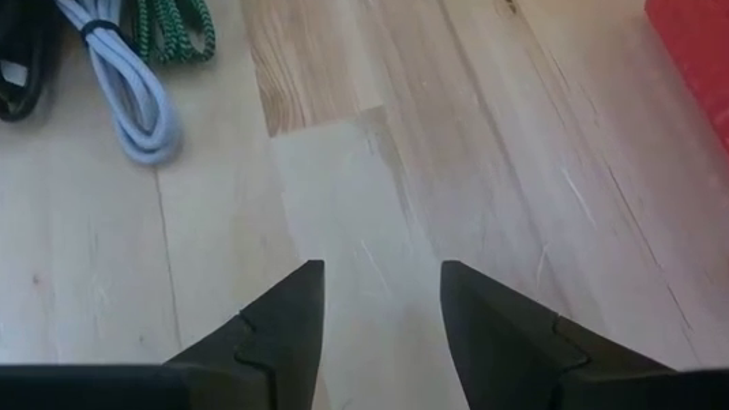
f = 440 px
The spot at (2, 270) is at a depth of 0.15 metres.
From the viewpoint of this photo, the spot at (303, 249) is 0.15 metres away.
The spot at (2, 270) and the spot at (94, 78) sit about 0.08 metres from each other.
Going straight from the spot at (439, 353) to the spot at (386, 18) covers 0.13 metres.
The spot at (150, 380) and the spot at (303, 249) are 0.12 metres apart.
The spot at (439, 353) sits 0.14 metres from the camera.
